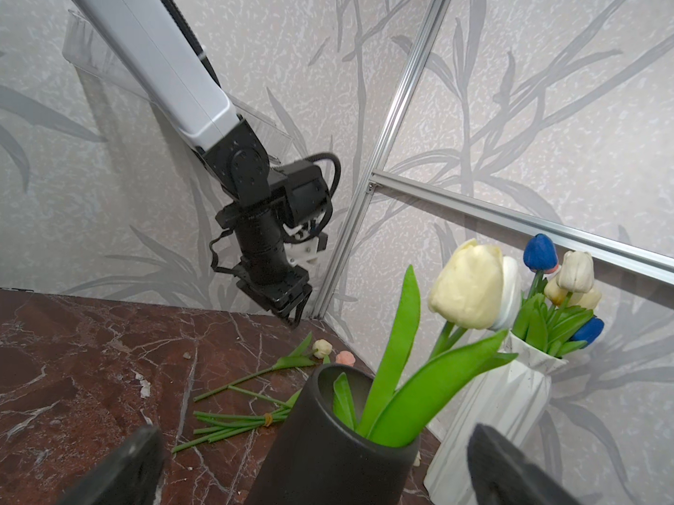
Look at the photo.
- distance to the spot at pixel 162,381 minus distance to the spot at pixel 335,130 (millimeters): -363
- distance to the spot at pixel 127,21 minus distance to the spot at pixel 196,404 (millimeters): -177
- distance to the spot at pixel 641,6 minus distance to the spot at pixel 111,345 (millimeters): 92
